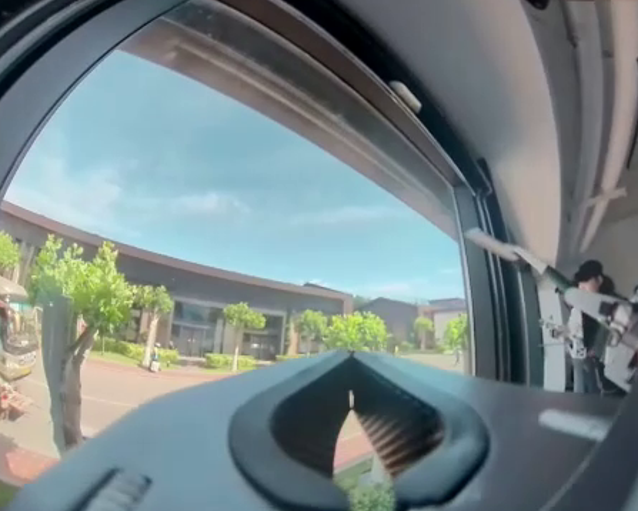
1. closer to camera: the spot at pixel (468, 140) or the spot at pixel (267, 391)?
spot at pixel (267, 391)
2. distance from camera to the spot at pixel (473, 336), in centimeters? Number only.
44.7
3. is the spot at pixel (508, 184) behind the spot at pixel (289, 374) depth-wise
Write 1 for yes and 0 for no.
1
